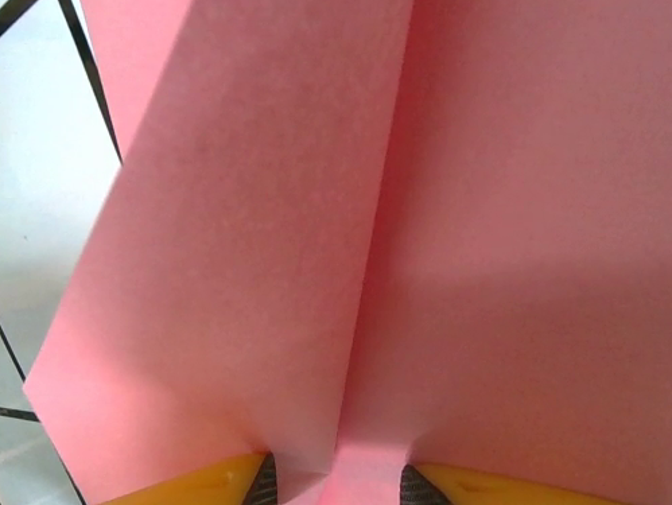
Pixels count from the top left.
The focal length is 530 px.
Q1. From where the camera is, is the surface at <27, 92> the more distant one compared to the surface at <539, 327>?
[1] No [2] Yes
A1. [2]

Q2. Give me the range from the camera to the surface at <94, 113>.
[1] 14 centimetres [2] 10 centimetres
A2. [2]

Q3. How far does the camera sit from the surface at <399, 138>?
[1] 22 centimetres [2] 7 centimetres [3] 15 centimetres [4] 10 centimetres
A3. [2]

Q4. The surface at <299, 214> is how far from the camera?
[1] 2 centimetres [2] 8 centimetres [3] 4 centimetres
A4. [2]

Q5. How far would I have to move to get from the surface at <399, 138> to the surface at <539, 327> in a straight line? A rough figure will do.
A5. 3 centimetres

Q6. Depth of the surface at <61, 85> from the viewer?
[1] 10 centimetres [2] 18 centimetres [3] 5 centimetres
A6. [1]

